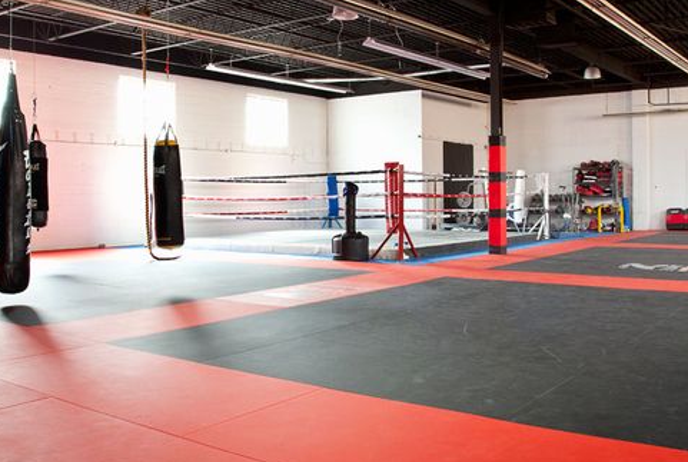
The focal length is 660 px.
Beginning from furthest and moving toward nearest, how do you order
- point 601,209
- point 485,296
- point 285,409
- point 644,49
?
point 601,209, point 644,49, point 485,296, point 285,409

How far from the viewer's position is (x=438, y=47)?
14783mm

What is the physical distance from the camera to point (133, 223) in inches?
569

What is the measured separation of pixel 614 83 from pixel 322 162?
8781mm

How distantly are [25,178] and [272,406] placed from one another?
11.2 ft

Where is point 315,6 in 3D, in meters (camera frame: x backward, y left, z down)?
(-11.70, 0.51, -4.01)

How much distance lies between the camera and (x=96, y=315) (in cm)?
597

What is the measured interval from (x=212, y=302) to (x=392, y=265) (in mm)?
3816

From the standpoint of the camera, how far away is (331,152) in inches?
771

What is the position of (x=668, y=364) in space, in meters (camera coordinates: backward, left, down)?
(-4.08, -1.96, 0.80)

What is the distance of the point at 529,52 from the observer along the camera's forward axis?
1562 centimetres

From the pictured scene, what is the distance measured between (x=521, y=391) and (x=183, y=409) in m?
1.76

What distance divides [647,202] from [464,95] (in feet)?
20.1

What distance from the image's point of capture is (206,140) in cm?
1581

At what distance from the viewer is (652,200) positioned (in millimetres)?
18960

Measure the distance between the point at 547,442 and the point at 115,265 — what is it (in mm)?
8504

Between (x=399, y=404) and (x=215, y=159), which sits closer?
(x=399, y=404)

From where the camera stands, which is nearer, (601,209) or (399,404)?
(399,404)

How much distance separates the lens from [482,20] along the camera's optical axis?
42.5 feet

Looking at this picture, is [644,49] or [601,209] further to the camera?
[601,209]

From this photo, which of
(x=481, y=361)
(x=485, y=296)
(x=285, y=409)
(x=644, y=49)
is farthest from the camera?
(x=644, y=49)

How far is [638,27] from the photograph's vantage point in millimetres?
10339

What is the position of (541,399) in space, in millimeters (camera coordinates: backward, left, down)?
(-3439, -1005, 857)
